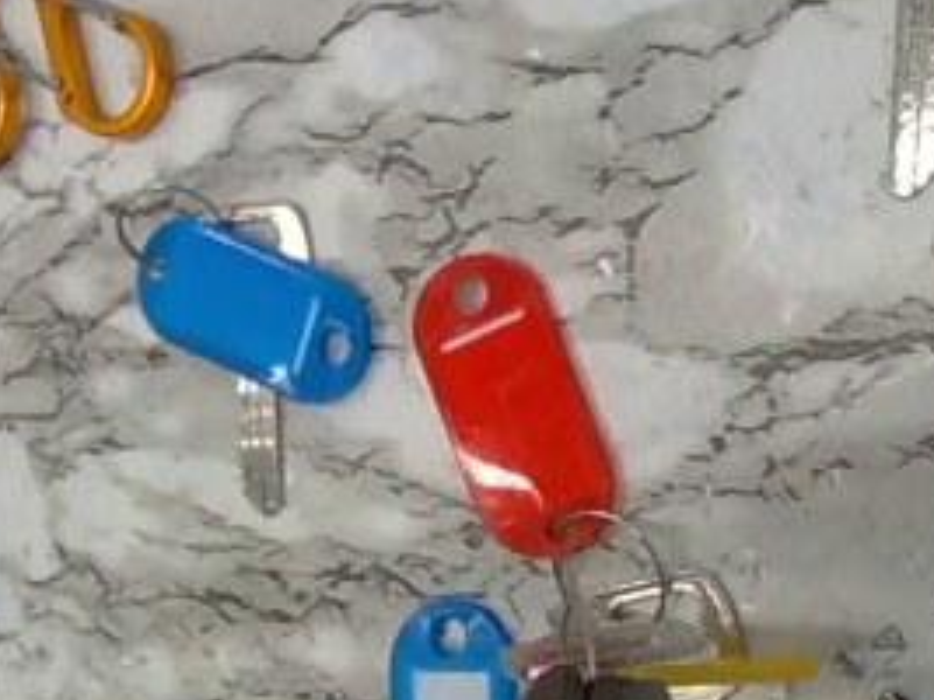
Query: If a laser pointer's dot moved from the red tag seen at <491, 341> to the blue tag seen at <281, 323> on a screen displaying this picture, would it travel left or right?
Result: left
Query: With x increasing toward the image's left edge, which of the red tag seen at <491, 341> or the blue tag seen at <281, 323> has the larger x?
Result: the blue tag
